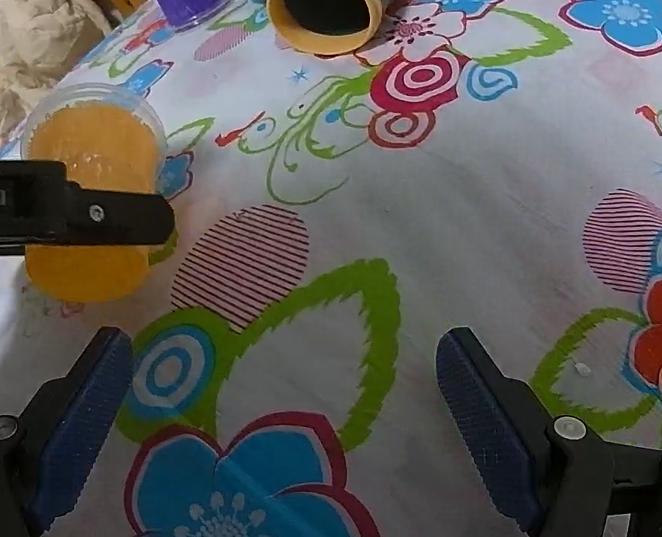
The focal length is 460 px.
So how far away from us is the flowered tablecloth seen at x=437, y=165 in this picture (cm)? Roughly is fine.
about 17 cm
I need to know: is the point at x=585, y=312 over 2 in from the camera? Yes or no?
yes
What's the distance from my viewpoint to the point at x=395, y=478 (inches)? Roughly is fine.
about 4 in
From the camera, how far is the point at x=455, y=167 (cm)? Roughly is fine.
about 17 cm
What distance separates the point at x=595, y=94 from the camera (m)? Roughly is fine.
about 0.16 m
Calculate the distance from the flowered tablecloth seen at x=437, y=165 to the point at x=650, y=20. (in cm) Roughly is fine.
about 16 cm
